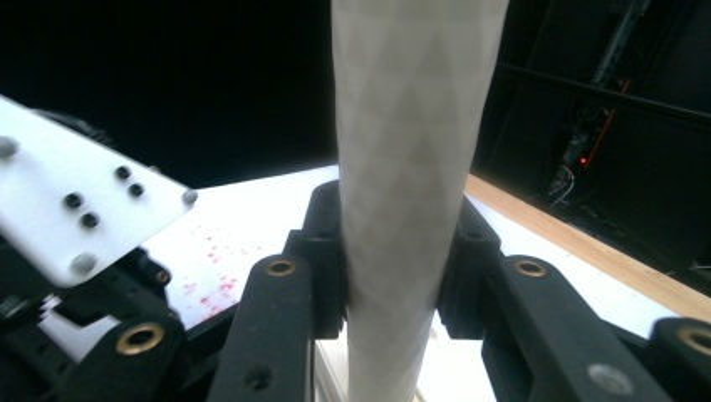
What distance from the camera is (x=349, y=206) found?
0.070 m

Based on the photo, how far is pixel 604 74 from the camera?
1614mm

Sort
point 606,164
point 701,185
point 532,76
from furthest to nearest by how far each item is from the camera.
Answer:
point 606,164 → point 701,185 → point 532,76

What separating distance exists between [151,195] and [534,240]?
0.370m

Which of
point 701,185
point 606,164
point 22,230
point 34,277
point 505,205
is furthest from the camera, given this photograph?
point 606,164

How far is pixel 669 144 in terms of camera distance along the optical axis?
1399 millimetres

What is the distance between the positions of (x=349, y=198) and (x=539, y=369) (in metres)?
0.041

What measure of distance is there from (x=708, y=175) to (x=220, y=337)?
1.776 m

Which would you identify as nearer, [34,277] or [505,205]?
[34,277]

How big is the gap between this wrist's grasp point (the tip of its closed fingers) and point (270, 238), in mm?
242

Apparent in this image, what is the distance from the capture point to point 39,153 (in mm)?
105

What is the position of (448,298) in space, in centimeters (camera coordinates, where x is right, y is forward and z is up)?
(2.1, 8.1, -2.2)

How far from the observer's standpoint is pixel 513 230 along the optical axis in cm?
39.9

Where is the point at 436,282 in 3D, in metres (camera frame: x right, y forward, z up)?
(0.018, 0.079, -0.018)

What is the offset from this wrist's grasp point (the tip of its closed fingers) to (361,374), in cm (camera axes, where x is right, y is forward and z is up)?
(-0.7, -1.8, -3.8)

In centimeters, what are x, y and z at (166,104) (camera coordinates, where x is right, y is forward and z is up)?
(-39.0, 75.2, 19.9)

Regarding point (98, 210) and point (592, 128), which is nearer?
point (98, 210)

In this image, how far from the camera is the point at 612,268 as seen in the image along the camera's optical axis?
39.1cm

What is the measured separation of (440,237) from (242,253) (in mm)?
271

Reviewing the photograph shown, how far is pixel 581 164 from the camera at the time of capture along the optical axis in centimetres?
172.2

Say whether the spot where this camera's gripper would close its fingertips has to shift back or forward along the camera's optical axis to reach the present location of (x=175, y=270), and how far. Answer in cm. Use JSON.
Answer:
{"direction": "forward", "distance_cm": 17.3}

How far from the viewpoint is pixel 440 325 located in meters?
0.266

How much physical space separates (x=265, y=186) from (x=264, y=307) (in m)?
0.372

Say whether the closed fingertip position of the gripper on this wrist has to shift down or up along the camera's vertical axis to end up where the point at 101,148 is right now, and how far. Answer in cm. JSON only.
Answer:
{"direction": "up", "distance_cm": 2.4}

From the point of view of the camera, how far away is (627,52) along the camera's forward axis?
1570 mm

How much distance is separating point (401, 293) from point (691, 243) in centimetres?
178.9
